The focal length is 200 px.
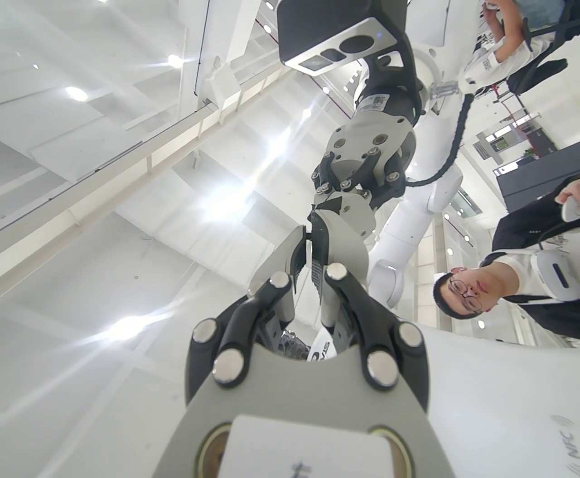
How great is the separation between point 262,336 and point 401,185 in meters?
0.12

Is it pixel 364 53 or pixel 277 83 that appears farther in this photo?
pixel 277 83

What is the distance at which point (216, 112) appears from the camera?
5052 mm

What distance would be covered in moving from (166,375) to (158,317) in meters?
1.09

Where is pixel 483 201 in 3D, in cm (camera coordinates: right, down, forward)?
(499.7, -62.7, 571.2)

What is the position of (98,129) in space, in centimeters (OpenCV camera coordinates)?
(-380.5, -171.5, 366.8)

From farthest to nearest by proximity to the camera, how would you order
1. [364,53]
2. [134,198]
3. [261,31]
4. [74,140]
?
[261,31], [134,198], [74,140], [364,53]

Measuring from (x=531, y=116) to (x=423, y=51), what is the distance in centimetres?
636.6

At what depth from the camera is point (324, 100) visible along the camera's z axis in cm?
668.5

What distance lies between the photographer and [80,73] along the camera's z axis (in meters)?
3.33

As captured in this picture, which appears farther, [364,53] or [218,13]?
[218,13]

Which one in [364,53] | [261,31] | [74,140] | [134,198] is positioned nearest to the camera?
[364,53]

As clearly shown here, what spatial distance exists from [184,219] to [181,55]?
146.66 inches

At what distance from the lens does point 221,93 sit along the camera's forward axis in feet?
15.82

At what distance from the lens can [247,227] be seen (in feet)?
17.60

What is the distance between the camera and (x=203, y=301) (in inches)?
183.85

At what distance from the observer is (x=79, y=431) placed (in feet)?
9.96

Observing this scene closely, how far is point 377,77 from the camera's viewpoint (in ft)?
0.52

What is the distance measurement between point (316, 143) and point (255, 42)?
3.16 metres

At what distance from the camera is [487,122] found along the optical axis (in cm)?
480.2

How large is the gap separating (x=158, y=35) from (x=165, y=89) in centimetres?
110.6

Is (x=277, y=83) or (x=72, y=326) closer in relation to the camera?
(x=72, y=326)

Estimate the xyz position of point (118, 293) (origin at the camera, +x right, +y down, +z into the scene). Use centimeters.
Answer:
(-381.4, 141.9, 406.8)
